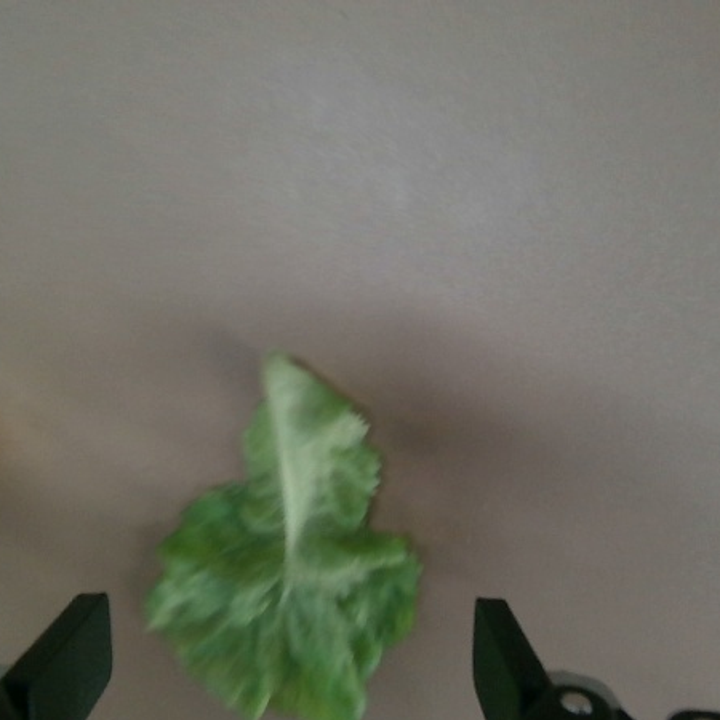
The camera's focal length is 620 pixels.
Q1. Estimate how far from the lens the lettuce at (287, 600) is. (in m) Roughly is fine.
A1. Depth: 0.27 m.

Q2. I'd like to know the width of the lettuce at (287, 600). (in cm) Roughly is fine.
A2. 11 cm

